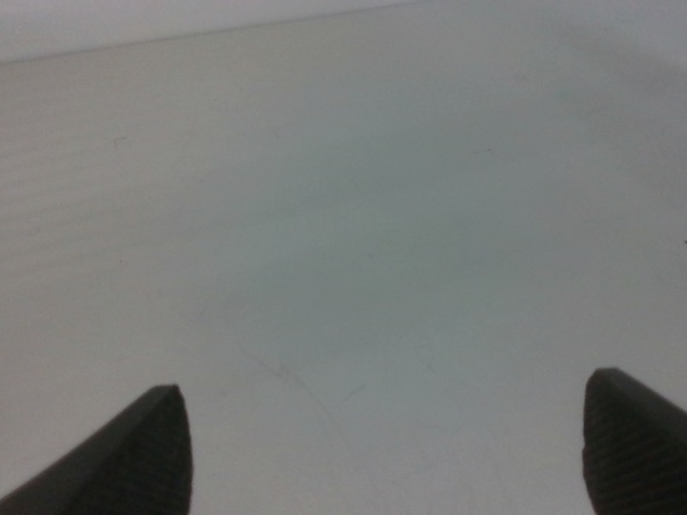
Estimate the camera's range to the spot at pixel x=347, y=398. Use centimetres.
Approximately 37.0 cm.

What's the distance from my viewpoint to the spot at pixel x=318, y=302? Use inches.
It's about 16.3 in away.

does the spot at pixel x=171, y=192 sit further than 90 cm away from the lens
no

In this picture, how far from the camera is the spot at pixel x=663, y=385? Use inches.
That's 14.9 in.

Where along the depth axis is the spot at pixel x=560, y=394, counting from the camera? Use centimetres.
The depth is 37.3 cm.

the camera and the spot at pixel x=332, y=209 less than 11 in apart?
no

